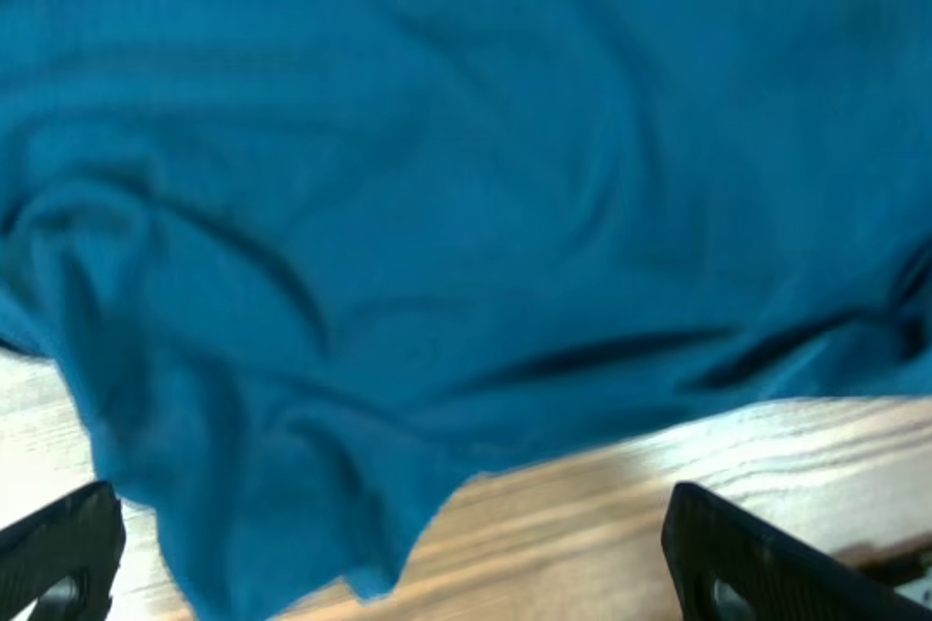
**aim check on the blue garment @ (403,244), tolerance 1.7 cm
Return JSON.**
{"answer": false}

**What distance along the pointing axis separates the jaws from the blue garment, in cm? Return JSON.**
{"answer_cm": 22.2}

